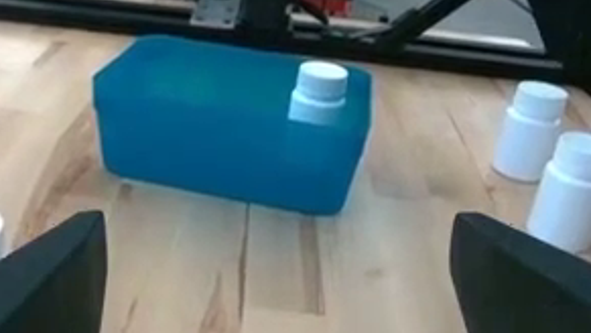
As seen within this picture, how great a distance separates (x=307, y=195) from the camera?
46.1 centimetres

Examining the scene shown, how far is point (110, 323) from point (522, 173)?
1.206ft

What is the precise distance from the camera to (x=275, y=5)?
2.494 ft

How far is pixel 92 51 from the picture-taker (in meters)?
0.671

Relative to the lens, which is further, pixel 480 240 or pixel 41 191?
pixel 41 191

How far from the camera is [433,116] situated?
653 mm

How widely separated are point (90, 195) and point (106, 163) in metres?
0.030

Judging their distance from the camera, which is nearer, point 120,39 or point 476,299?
point 476,299

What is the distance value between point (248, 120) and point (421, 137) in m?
0.228

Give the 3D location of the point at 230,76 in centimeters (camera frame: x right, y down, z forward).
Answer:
(-5.1, -7.0, 50.4)

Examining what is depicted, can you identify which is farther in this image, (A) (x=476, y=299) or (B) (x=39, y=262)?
(A) (x=476, y=299)

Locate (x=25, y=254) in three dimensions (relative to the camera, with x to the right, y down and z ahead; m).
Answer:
(-0.036, 0.012, 0.084)

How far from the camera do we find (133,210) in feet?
1.448

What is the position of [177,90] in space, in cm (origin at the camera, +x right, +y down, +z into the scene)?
(-8.7, -5.6, 47.3)

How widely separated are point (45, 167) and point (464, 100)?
1.414ft

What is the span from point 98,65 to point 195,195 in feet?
0.835

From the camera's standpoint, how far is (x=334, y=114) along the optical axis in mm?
466

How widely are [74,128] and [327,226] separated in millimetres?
224

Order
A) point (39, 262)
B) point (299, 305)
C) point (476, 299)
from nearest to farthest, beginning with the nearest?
point (39, 262)
point (476, 299)
point (299, 305)

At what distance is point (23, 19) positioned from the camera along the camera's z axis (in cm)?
73.7

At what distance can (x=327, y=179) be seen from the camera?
1.479 feet

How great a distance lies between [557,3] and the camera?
43.7 centimetres

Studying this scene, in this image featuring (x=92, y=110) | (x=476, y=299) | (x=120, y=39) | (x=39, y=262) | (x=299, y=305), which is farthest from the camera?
(x=120, y=39)
